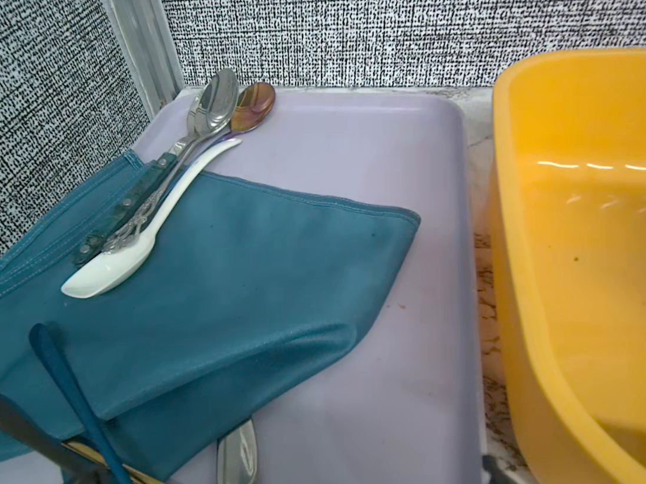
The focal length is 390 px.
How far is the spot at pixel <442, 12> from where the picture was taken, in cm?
The camera is 39.8 cm from the spot at pixel <442, 12>.
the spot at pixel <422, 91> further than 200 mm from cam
yes
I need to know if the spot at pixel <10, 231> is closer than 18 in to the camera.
yes
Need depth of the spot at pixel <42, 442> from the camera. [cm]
Close to 16.1 cm.
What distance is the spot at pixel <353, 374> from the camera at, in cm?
Maybe 19.5 cm.
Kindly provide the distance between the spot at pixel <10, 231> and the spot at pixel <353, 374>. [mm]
About 295 mm, straight-line.
